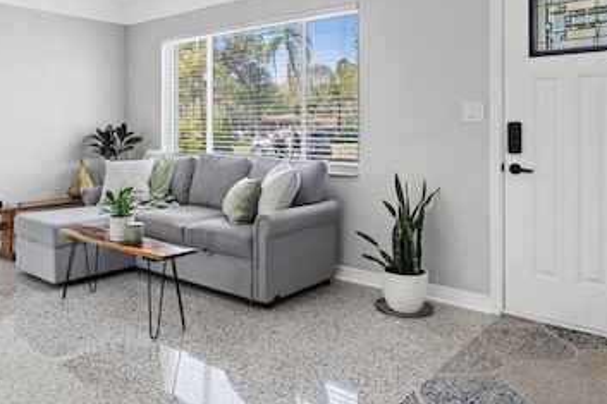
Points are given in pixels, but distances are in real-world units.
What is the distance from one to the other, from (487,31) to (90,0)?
3.98 meters

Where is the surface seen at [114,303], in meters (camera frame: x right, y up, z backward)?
(-1.26, -0.66, -3.60)

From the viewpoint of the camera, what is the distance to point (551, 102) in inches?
126

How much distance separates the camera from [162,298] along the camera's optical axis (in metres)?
3.54

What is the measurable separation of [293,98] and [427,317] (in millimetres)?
2034

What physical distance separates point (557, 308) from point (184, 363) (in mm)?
2143

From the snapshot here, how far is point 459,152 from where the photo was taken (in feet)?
11.8

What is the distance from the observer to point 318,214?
3.86m

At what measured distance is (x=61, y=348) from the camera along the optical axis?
2859 millimetres

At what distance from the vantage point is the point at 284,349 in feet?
9.65

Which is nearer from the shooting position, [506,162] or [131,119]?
[506,162]

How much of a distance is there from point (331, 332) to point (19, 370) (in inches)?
63.7

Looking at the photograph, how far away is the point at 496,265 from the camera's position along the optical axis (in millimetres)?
3527

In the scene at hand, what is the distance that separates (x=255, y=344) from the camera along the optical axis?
3.00 m

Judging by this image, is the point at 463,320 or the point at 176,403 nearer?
the point at 176,403

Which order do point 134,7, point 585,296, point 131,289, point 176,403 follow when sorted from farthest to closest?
1. point 134,7
2. point 131,289
3. point 585,296
4. point 176,403

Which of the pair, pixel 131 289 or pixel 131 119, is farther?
pixel 131 119

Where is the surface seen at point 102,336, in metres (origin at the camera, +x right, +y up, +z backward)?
(-1.13, -0.74, -3.05)

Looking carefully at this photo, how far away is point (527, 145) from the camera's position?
332 cm

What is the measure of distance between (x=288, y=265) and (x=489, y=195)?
53.1 inches

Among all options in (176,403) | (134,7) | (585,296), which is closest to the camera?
(176,403)

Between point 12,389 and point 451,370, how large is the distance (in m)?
2.01

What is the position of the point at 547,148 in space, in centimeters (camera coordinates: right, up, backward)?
(141, 32, -325)
